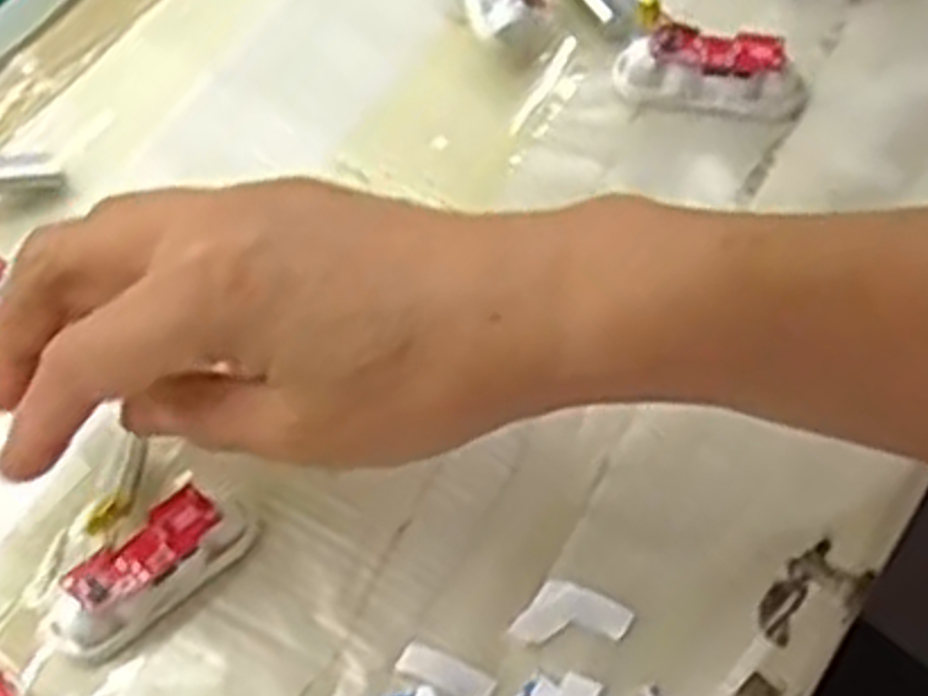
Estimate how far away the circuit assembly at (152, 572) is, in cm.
37.8
